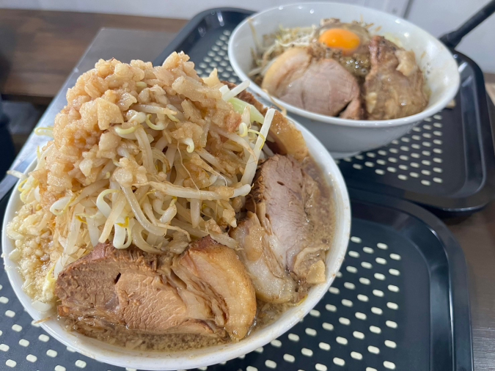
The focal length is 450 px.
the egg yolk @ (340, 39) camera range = 408 mm
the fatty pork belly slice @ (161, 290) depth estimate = 246 mm
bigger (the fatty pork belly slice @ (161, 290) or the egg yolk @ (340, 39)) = The fatty pork belly slice
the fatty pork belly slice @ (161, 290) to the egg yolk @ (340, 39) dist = 283 mm
